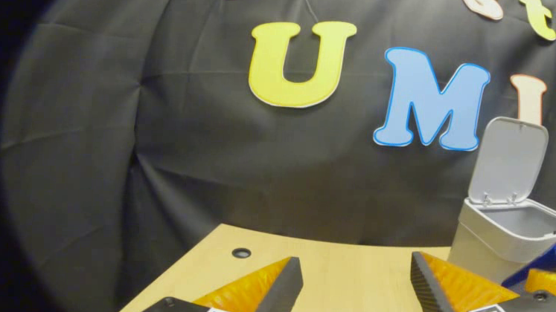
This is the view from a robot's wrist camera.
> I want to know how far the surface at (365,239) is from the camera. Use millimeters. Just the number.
737
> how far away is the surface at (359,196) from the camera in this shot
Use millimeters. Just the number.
703
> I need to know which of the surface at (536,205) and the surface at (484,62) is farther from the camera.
surface at (484,62)
